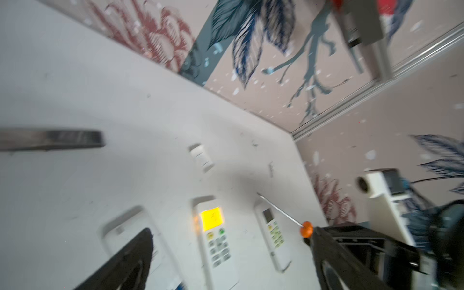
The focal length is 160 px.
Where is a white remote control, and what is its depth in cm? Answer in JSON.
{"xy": [213, 235], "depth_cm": 27.6}
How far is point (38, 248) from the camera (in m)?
0.164
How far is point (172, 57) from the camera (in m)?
0.445
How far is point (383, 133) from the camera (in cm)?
61.7
